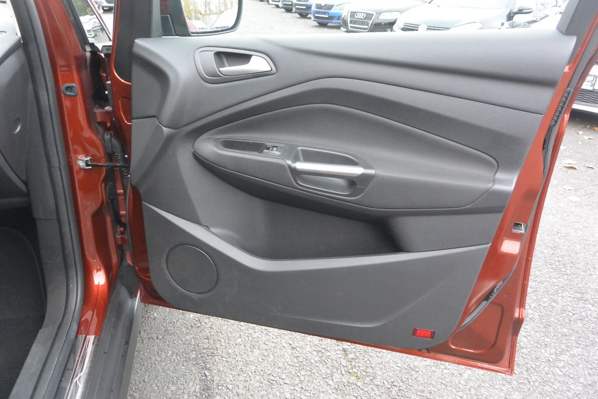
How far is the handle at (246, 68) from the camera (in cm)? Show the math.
Edges: (218, 69), (268, 62)
Physical span ≈ 10.1 cm
Span in the image = √((268 − 218)² + (69 − 62)²) = 50 px
Focal length ≈ 450 px
Depth = focal length × physical span / span in the image = 450 × 10.1 / 50 = 90.9 cm
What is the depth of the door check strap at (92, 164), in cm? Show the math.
Edges: (76, 163), (127, 163)
Physical span ≈ 13.0 cm
Span in the image = 127 − 76 = 51 px
Depth = focal length × physical span / span in the image = 450 × 13.0 / 51 = 114.7 cm
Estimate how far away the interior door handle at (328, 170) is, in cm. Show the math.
Edges: (292, 167), (364, 172)
Physical span ≈ 14.0 cm
Span in the image = √((364 − 292)² + (172 − 167)²) = 72 px
Depth = focal length × physical span / span in the image = 450 × 14.0 / 72 = 87.5 cm
